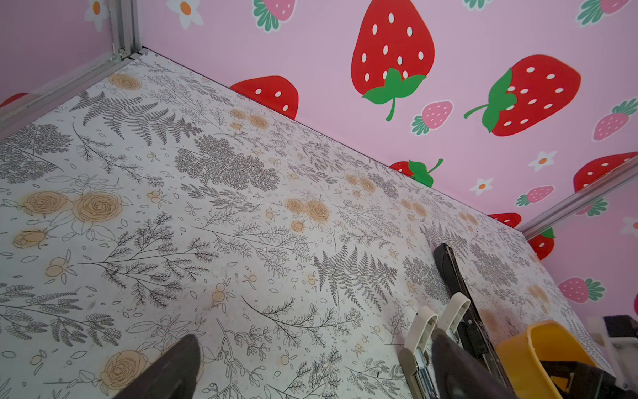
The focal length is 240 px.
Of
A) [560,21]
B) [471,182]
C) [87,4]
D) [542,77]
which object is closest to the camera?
[87,4]

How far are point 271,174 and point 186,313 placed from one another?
0.23m

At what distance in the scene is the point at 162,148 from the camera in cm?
34.2

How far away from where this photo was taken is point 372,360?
0.29 m

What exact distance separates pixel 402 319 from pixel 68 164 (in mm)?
458

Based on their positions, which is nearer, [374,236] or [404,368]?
[404,368]

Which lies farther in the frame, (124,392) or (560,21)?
(560,21)

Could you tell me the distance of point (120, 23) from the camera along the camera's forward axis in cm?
45.2

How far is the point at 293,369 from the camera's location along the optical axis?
0.790 ft

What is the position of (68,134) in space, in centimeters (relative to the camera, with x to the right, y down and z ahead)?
(-30.5, -7.4, 29.2)

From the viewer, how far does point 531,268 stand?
64.9 centimetres

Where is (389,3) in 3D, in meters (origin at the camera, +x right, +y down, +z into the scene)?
(0.130, -0.335, 0.455)

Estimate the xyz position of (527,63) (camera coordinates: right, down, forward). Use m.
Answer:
(0.432, -0.261, 0.510)

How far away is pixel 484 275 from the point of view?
1.703ft

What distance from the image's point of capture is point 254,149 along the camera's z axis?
43.0 centimetres

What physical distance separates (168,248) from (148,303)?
57mm

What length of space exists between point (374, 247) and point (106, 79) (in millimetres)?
497

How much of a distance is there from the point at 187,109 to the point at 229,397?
401 mm

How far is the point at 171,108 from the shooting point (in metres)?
0.40

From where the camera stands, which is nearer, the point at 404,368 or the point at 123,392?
the point at 123,392

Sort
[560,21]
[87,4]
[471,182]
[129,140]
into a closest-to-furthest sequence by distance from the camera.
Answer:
[129,140]
[87,4]
[560,21]
[471,182]

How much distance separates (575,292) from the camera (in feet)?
2.17

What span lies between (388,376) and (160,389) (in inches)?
11.48
